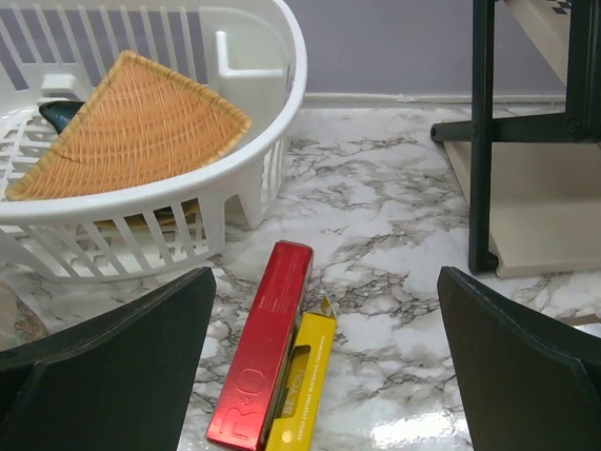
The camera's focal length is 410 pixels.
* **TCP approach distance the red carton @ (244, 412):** 1.3 centimeters
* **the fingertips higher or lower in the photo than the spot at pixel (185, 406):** higher
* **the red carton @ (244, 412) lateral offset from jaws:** 6.8 centimeters to the left
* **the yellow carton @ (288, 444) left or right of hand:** left
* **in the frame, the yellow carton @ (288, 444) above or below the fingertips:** below
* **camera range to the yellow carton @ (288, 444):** 32.0 centimeters
